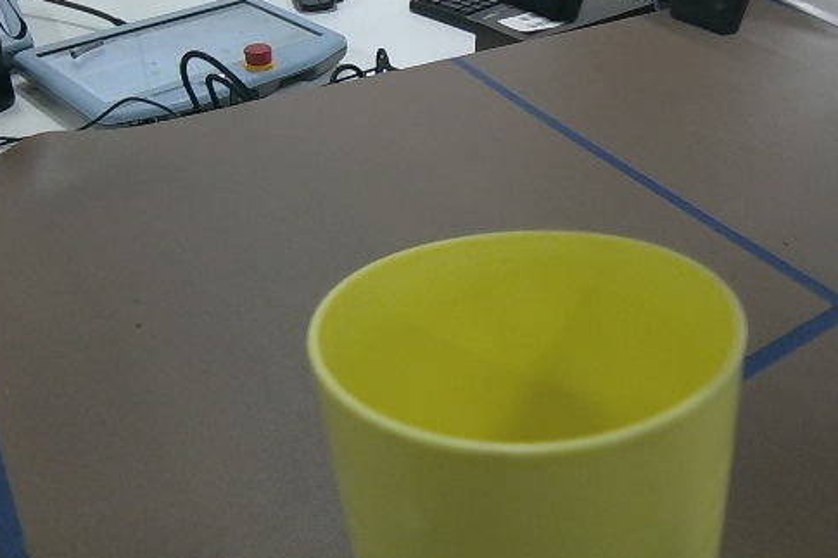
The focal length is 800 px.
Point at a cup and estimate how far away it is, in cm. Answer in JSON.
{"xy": [531, 389], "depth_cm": 16.6}
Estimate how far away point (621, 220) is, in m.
0.505
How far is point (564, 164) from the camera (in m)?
0.562
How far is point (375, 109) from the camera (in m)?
0.621
